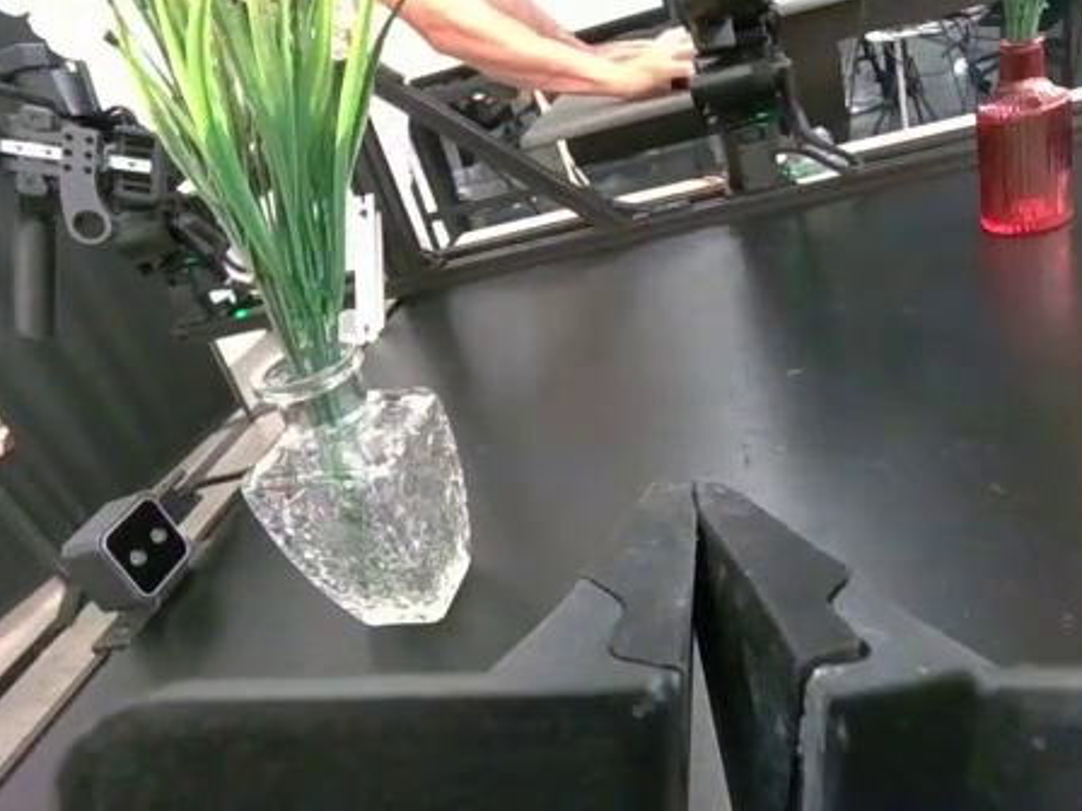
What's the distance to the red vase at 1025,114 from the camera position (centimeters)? Looks like 50.9 centimeters.
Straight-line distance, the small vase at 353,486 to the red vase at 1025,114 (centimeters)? Around 47.0 centimeters, point to point.
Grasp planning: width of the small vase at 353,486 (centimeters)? Roughly 8.7 centimeters.
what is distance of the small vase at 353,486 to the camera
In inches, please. I'd estimate 12.0 inches.
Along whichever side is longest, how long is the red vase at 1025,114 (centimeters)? That's around 12.3 centimeters.
